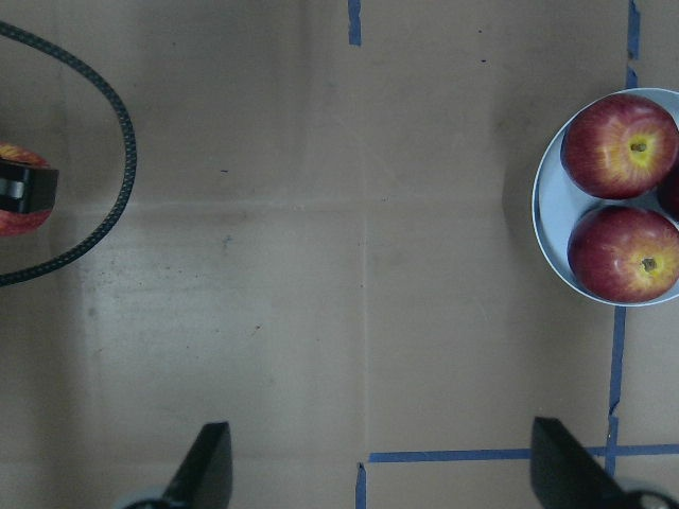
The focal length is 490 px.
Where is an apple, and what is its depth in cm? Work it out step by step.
Pixel: (621, 142)
Edges: (584, 110), (657, 183)
Span in pixels = sqrt((657 - 584)^2 + (183 - 110)^2) = 103 px
Real span ≈ 7.7 cm
Distance from the camera = focal length * real span / span in pixels = 490 * 7.7 / 103 = 36.6 cm
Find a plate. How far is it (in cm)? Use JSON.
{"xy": [559, 202], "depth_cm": 42.7}
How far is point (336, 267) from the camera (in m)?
0.443
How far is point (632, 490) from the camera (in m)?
0.471
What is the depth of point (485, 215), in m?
0.437
